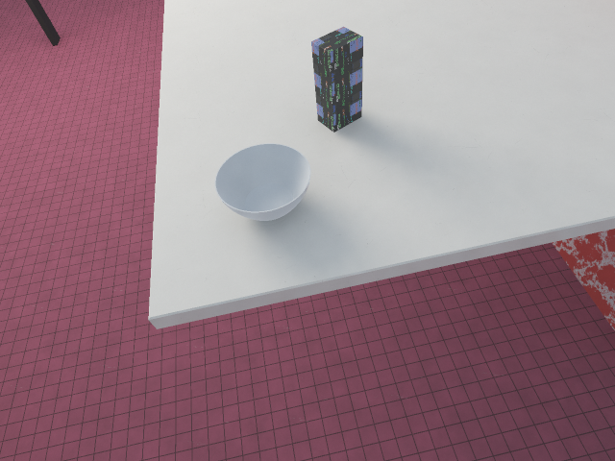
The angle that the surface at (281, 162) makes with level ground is 60°.
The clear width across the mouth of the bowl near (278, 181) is 0.12 m.
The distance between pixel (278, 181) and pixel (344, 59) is 0.19 m.
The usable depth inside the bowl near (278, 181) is 0.05 m.
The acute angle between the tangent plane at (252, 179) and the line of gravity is 37°.
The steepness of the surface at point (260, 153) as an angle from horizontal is 69°.
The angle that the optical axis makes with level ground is 52°.
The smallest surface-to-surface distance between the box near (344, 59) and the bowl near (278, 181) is 0.11 m.
